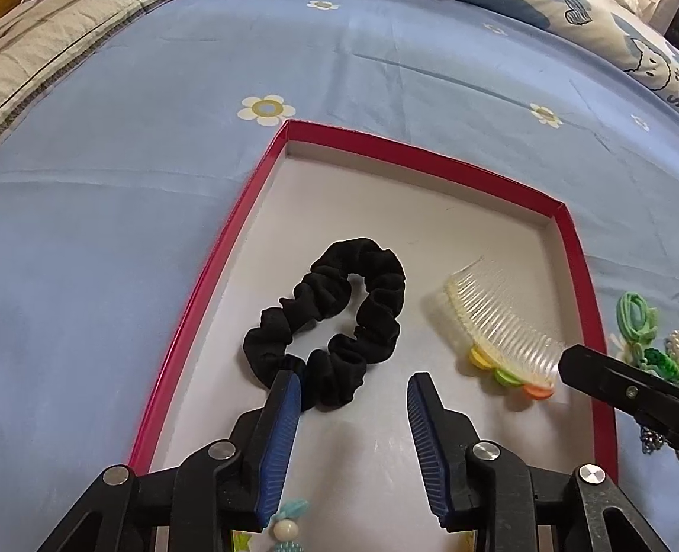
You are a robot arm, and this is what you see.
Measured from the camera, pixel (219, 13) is 15.1 inches away.
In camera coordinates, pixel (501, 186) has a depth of 9.3 inches.
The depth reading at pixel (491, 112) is 12.8 inches.
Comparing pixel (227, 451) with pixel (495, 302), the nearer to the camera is pixel (227, 451).
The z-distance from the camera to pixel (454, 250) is 8.5 inches.
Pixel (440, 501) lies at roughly 2.7 inches from the camera.
